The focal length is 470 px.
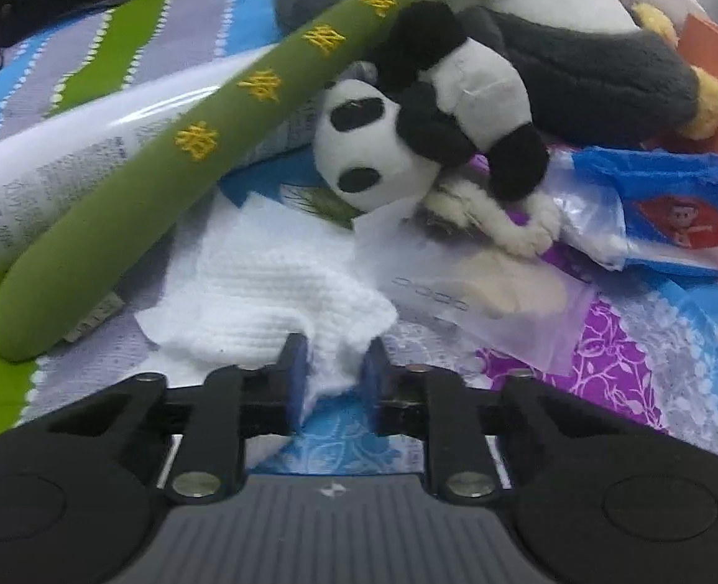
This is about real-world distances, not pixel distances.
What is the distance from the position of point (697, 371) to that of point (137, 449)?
232 millimetres

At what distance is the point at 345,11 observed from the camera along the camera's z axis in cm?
18.9

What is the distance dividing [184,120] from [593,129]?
0.23 metres

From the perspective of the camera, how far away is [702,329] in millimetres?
189

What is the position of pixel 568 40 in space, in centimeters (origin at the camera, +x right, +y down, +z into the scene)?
(12.5, -14.2, 22.3)

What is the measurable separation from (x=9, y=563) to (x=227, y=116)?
17.2 centimetres

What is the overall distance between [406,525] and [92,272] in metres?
0.15

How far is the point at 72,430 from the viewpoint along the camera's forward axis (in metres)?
0.07

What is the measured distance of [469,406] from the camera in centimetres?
8.9

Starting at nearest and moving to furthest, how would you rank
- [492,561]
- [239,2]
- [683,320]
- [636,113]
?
[492,561] < [683,320] < [636,113] < [239,2]

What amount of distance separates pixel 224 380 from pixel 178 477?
3.5cm

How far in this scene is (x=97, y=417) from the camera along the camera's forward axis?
0.08 m

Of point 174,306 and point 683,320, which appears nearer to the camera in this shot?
point 174,306

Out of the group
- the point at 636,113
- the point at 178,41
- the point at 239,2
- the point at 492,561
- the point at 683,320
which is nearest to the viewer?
the point at 492,561

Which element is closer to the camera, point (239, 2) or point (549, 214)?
point (549, 214)

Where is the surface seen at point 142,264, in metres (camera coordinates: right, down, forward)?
(-0.093, -0.010, 0.186)

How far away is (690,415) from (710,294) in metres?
0.09

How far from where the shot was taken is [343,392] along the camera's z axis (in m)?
0.15

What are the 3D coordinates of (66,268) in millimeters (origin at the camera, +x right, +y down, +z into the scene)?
(-112, -6, 154)

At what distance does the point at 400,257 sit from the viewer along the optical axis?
7.80 inches

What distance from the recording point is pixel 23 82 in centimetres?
24.8

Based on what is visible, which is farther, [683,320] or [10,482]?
[683,320]

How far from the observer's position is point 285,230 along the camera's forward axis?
0.636 feet
